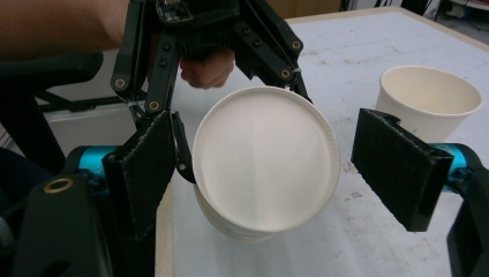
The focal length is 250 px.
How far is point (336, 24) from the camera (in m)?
0.513
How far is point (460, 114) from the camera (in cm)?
17.3
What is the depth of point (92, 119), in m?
1.331
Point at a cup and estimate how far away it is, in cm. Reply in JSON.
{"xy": [427, 96], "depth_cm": 22.8}
